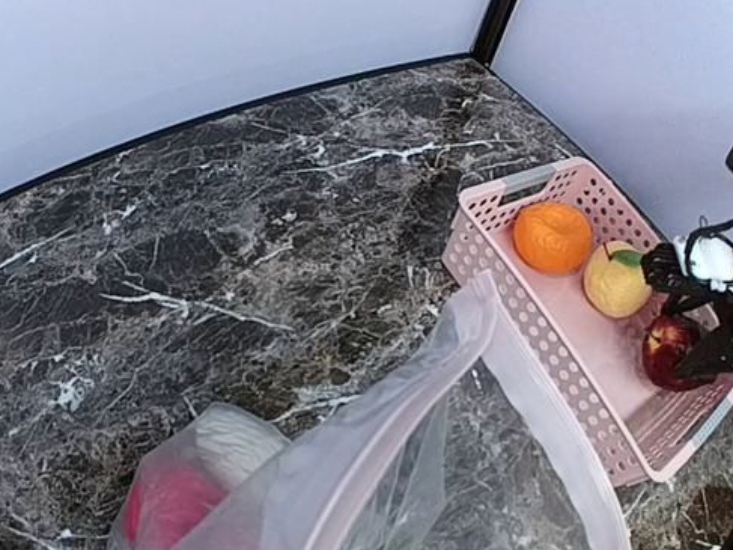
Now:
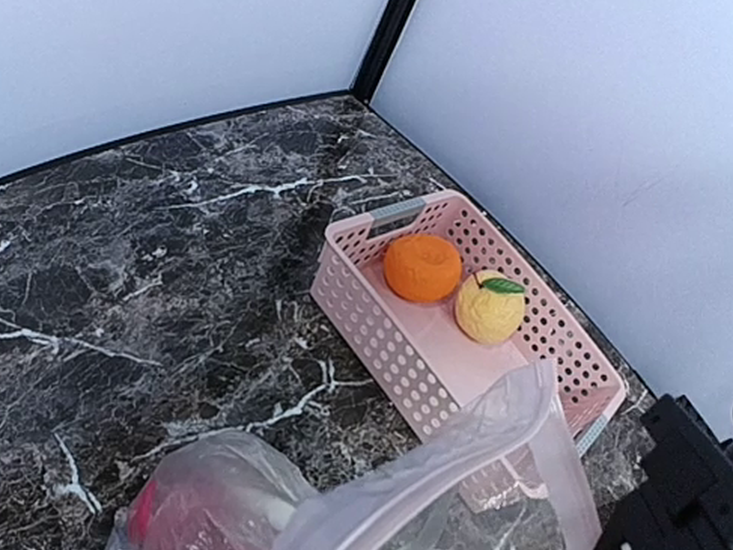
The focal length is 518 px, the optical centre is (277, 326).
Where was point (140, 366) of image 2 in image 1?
[272, 331]
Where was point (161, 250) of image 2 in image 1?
[291, 215]
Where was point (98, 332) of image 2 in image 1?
[228, 296]
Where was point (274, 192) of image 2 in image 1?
[402, 156]
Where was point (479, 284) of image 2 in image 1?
[609, 255]
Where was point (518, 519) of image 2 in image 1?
[636, 501]
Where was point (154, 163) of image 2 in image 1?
[279, 127]
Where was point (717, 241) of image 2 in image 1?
out of view
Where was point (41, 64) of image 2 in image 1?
[159, 30]
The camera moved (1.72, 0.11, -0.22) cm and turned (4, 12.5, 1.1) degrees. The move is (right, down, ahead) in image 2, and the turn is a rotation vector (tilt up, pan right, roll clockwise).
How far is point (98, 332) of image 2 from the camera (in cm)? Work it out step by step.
Same point in image 1: (228, 296)
Lens distortion: too large to triangulate
Estimated depth: about 43.1 cm
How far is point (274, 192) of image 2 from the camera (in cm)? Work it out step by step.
Same point in image 1: (402, 156)
Lens distortion: too large to triangulate
Estimated depth: about 59.1 cm
